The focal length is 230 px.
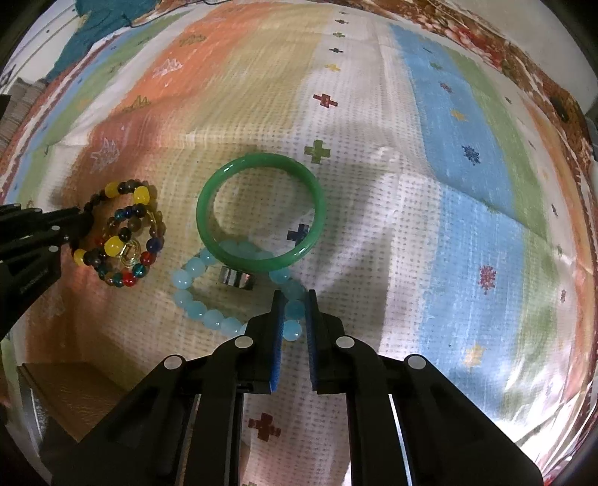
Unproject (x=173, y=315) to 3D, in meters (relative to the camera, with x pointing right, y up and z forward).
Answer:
(-0.072, -0.041, 0.115)

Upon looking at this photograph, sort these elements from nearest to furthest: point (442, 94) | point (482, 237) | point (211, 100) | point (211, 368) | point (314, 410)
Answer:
point (211, 368)
point (314, 410)
point (482, 237)
point (211, 100)
point (442, 94)

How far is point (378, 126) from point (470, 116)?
148 millimetres

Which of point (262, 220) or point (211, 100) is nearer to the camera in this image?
point (262, 220)

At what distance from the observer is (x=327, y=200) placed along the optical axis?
0.437 feet

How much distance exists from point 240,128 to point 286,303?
0.394 feet

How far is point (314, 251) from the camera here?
12.6cm

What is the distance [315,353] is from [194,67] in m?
0.28

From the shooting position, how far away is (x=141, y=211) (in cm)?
12.8

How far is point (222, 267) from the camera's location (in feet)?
0.40

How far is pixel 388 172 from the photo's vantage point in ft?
0.45

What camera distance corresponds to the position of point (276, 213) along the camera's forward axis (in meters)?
0.13

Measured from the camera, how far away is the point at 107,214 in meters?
0.13

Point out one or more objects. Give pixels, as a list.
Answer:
- green bangle (261,209)
- pale blue bracelet (209,299)

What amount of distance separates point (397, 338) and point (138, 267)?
0.526ft

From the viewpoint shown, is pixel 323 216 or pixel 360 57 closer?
pixel 323 216

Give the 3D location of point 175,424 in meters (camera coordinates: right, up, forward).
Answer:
(-0.035, -0.052, 0.044)

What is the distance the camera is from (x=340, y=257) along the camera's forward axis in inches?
4.92
